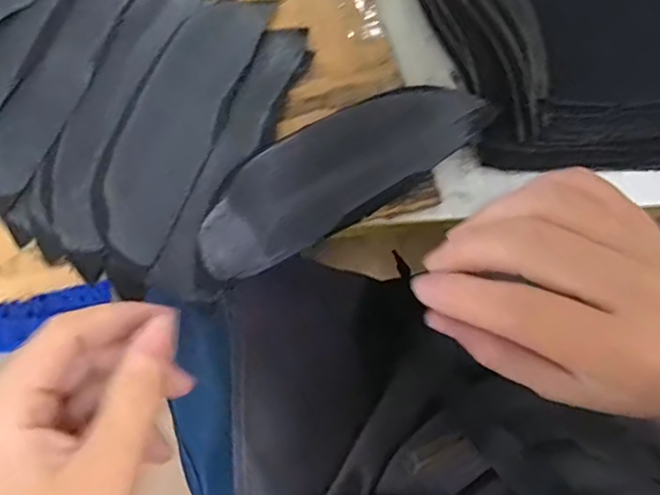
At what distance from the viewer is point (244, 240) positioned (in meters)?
0.254

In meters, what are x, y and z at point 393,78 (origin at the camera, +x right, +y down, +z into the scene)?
(0.031, -0.083, 0.269)

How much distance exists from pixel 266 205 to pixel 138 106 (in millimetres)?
81

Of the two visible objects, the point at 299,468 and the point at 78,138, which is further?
the point at 299,468

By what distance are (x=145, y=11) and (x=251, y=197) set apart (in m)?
0.113

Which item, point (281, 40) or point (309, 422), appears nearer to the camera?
point (281, 40)

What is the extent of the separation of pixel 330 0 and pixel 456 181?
0.111 meters

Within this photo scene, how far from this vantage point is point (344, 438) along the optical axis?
413 mm

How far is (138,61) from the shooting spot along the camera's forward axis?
269 millimetres

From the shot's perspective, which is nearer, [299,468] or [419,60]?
[419,60]

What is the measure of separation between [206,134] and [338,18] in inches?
3.50

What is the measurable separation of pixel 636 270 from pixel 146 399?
0.174 meters

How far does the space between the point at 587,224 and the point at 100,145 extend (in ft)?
0.699

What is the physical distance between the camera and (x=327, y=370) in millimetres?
425

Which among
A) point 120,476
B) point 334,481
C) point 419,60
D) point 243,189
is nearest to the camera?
point 120,476

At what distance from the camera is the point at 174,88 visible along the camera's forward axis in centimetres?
26.3

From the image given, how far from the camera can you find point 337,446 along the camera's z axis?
16.17 inches

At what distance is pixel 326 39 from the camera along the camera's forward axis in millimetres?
271

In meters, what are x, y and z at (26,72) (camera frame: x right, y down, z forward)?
(-0.148, -0.086, 0.269)

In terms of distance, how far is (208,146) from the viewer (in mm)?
258

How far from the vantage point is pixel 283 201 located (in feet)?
0.837

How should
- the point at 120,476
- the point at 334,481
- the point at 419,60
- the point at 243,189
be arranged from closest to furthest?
1. the point at 120,476
2. the point at 243,189
3. the point at 419,60
4. the point at 334,481

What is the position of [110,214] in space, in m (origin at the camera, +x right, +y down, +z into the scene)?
(-0.102, -0.016, 0.263)
